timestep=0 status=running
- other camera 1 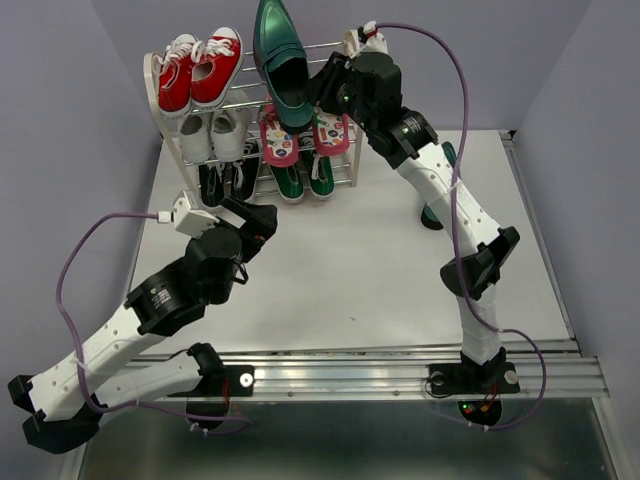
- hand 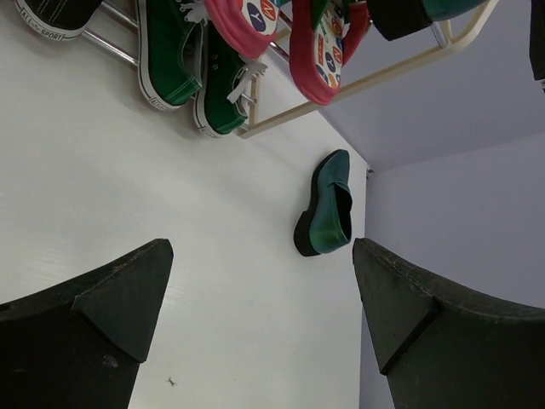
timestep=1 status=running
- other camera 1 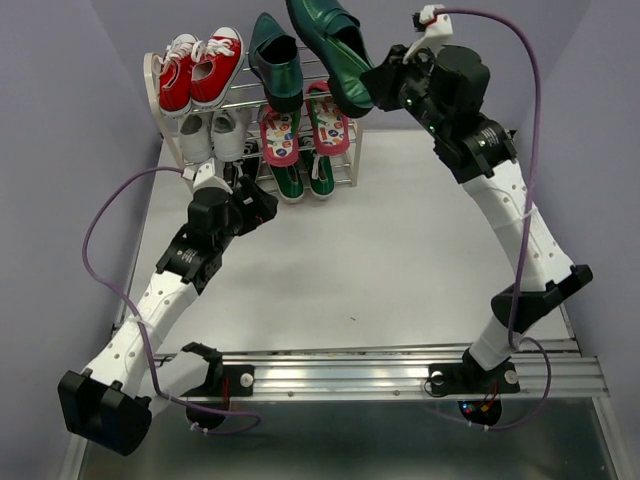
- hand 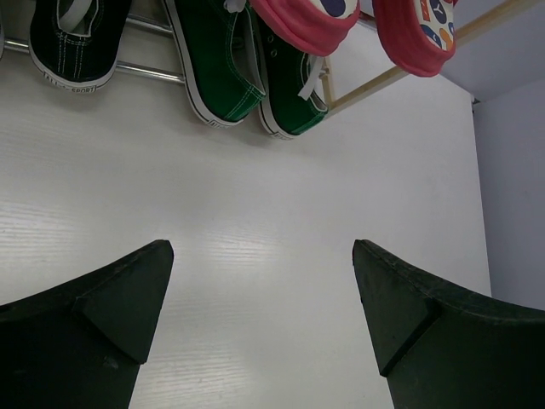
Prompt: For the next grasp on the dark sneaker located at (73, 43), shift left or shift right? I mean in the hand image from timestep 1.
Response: left

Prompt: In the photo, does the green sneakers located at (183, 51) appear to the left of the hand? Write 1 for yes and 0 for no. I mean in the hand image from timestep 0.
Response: 1

